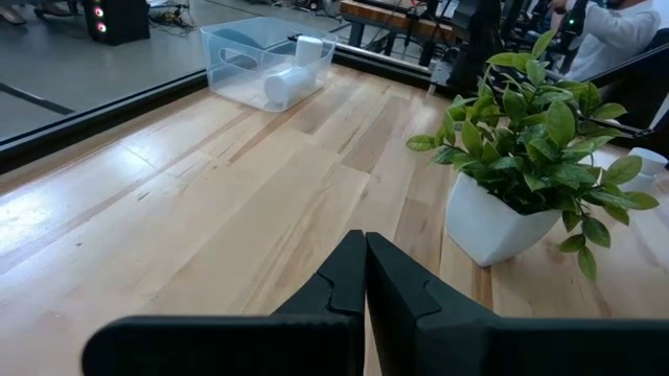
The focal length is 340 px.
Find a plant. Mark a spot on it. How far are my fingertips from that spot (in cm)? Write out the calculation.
Where the fingertips would meet: pixel (368, 250), depth ≈ 11.0 cm
Plant: pixel (521, 157), depth ≈ 22.8 cm
Ahead = object depth - fingertip depth = 22.8 - 11.0 = 11.8 cm
Right of the fingertips ≈ 11.5 cm
Down from the fingertips ≈ -4.2 cm
Distance = √(ahead² + right² + down²) = √(11.8² + 11.5² + (-4.2)²) = 17.0 cm
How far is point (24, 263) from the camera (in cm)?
22.8
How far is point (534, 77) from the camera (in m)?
0.239
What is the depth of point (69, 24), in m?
3.407
